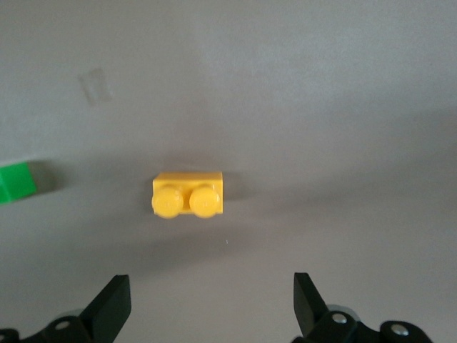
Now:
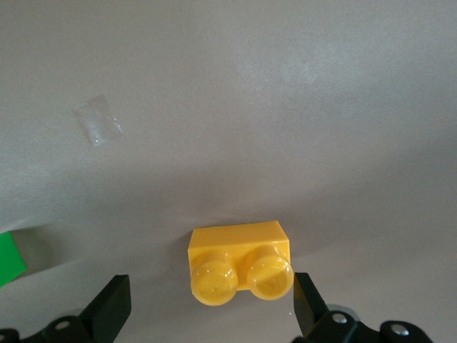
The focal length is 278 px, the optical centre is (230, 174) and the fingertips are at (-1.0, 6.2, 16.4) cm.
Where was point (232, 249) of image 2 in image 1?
[183, 184]
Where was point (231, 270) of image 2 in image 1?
[180, 195]
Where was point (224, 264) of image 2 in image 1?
[176, 191]
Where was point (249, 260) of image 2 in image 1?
[193, 191]
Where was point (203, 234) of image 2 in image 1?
[166, 174]
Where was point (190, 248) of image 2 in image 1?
[155, 180]
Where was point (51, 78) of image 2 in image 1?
[63, 51]
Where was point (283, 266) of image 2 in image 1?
[215, 196]
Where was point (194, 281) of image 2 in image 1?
[154, 198]
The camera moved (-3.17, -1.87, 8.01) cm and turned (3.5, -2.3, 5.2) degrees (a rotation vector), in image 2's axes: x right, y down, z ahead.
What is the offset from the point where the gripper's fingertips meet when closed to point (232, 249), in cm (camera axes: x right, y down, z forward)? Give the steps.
In image 1: (183, 184)
Lens distortion: small
With the camera's turn undone = (183, 184) rotated by (-3.5, 2.3, -5.2) degrees = (196, 205)
Shift in y = 205 − 249 = -44 px
Pixels from centre = 205 − 174 = 31 px
Depth = (focal length × move down − pixels from centre × move ahead) / shift = (278 × (-1.87) − 31 × 8.01) / (-44) = (-519.86 − 248.31) / (-44) = -768.17 / (-44) = 17.5 cm
Right of the camera = (x − centre x) × depth / focal length = (232 − 230) × 17.5 / 278 = 0.1 cm
Down from the camera = (y − centre y) × depth / focal length = (249 − 174) × 17.5 / 278 = 4.7 cm
From the fingertips = (right, down, depth) − fingertips = (0.1, 4.7, 17.5) − (-1.0, 6.2, 16.4) = (1.1, -1.5, 1.1) cm
Between the fingers? maybe
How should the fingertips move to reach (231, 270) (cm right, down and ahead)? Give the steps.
In image 1: (180, 195)
Lens distortion: small
With the camera's turn undone = (180, 195) rotated by (-3.5, 2.3, -5.2) degrees = (194, 216)
Shift in y = 216 − 270 = -54 px
Pixels from centre = 216 − 174 = 42 px
Depth = (focal length × move down − pixels from centre × move ahead) / shift = (278 × (-1.87) − 42 × 8.01) / (-54) = (-519.86 − 336.42) / (-54) = -856.28 / (-54) = 15.9 cm
Right of the camera = (x − centre x) × depth / focal length = (231 − 230) × 15.9 / 278 = 0.1 cm
Down from the camera = (y − centre y) × depth / focal length = (270 − 174) × 15.9 / 278 = 5.5 cm
From the fingertips = (right, down, depth) − fingertips = (0.1, 5.5, 15.9) − (-1.0, 6.2, 16.4) = (1.1, -0.7, -0.5) cm
Between the fingers? yes
